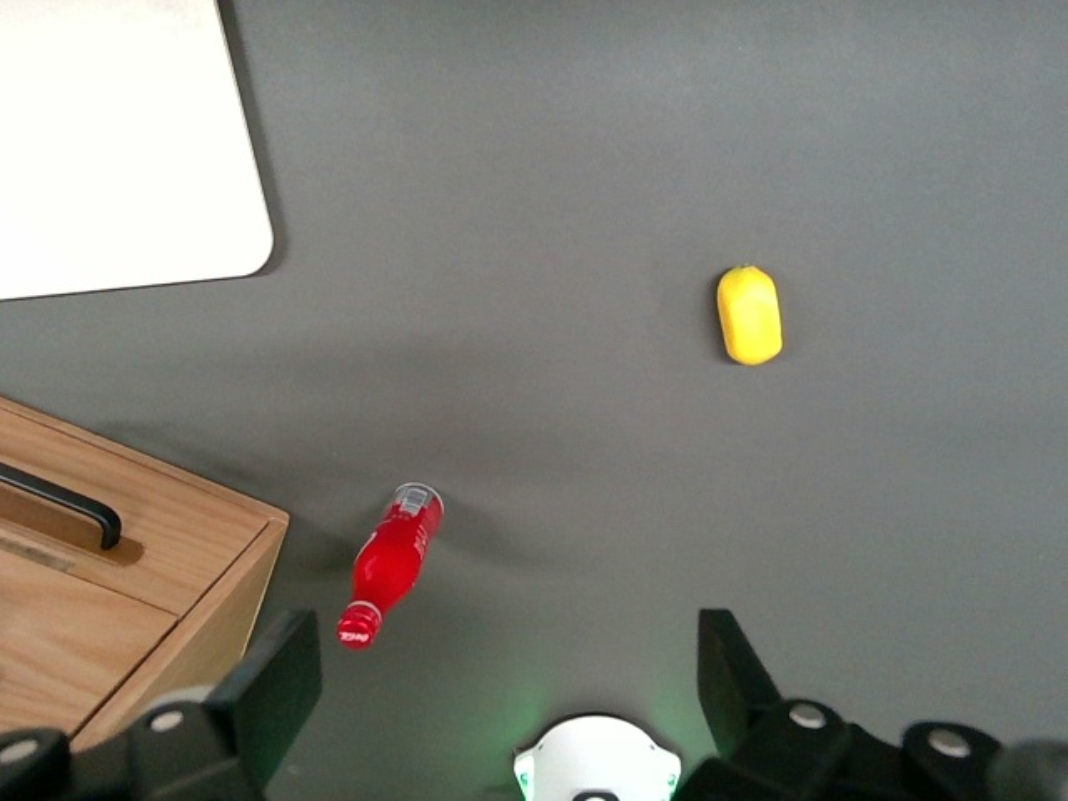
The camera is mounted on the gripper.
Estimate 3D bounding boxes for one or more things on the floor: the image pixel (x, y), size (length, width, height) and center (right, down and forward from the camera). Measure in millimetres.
- yellow object: [748, 306], [79, 43, 47], [173, -70, 523] mm

